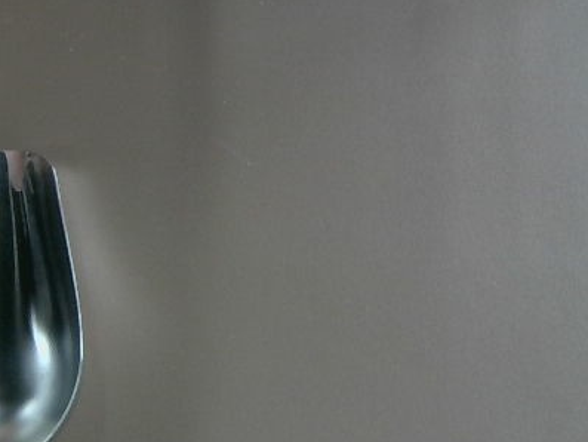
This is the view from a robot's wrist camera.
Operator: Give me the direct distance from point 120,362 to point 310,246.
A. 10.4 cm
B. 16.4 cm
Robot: A
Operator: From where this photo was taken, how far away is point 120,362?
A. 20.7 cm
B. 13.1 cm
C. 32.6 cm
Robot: C
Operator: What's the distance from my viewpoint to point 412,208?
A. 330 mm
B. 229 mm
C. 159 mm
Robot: A
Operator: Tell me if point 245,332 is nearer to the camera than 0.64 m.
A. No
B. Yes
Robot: B
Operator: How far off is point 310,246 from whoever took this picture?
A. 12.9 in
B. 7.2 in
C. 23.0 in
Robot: A
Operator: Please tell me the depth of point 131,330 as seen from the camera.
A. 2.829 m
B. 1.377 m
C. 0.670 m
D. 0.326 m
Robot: D
